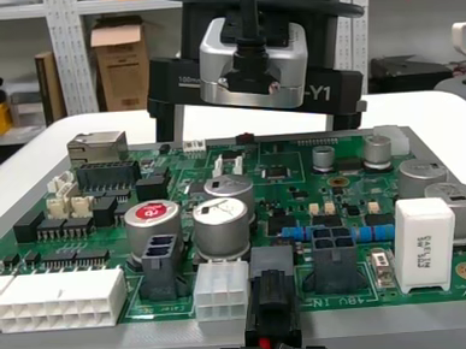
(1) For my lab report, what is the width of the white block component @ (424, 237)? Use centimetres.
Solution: 1.6 centimetres
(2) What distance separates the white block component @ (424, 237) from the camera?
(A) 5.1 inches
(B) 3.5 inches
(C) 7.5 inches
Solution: (A) 5.1 inches
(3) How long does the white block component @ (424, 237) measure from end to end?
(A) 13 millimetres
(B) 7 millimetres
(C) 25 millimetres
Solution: (C) 25 millimetres
